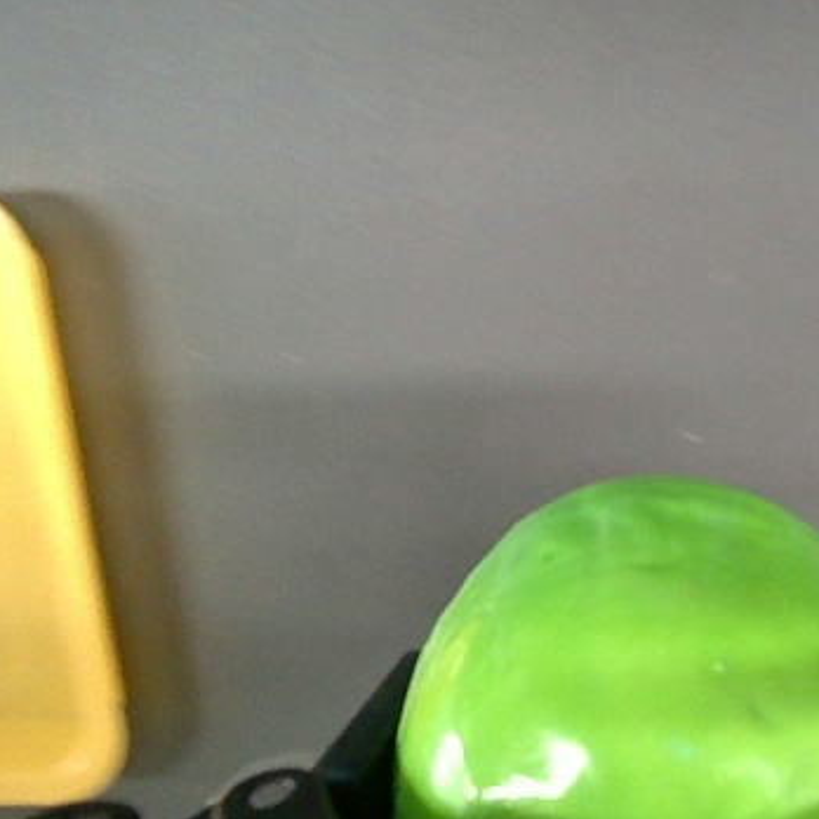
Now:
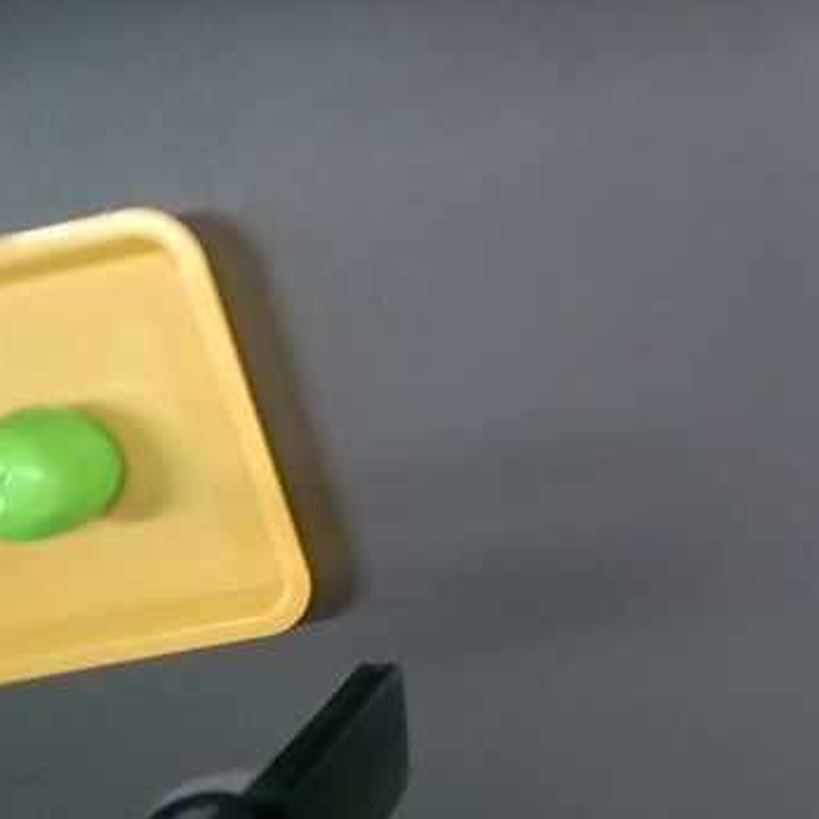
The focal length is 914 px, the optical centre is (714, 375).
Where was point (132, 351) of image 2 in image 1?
out of view
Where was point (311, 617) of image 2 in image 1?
[120, 770]
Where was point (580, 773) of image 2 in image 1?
out of view
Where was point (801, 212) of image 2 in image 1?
out of view
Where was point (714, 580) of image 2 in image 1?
out of view
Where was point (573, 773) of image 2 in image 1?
out of view
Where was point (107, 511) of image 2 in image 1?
out of view
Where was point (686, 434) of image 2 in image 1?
hidden
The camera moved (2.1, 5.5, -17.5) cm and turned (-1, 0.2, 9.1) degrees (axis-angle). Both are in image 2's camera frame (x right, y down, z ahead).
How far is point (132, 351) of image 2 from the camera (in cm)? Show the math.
Same point in image 1: out of view, so can't triangulate
Depth by eye ≈ 54.9 cm
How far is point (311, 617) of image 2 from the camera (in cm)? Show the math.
Same point in image 1: (120, 770)
Lens distortion: too large to triangulate
Depth by eye ≈ 58.7 cm
